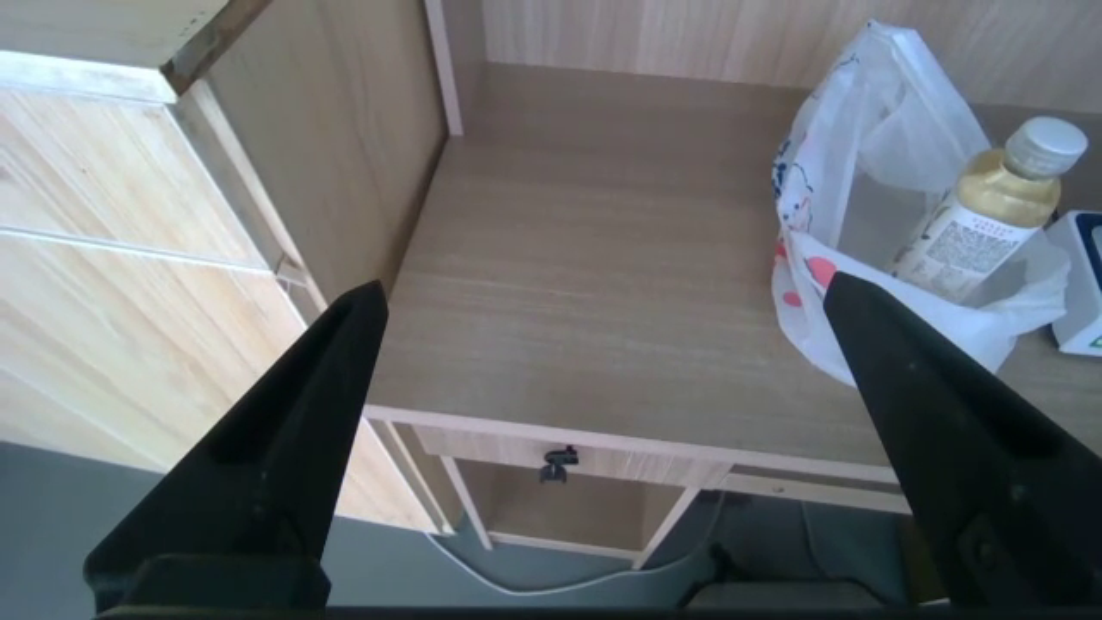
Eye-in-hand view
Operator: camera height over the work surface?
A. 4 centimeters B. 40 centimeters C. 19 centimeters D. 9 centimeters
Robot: B.
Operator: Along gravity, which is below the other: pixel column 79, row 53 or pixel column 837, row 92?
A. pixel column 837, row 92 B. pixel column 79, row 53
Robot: A.
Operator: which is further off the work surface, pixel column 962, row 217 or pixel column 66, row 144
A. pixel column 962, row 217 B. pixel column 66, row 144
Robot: B.
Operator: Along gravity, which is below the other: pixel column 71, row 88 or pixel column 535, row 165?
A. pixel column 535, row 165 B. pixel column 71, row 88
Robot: A.
